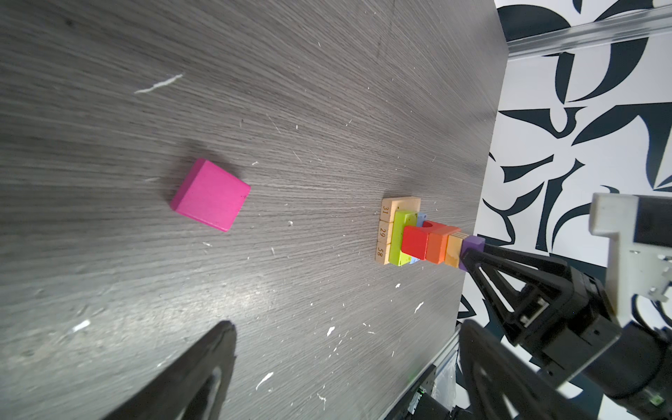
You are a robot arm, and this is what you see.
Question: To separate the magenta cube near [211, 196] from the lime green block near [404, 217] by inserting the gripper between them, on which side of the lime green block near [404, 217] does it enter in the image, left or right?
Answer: left

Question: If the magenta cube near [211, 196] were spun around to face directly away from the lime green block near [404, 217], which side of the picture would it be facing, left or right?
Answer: left

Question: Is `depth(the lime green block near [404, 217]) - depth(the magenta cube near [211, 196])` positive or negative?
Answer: positive

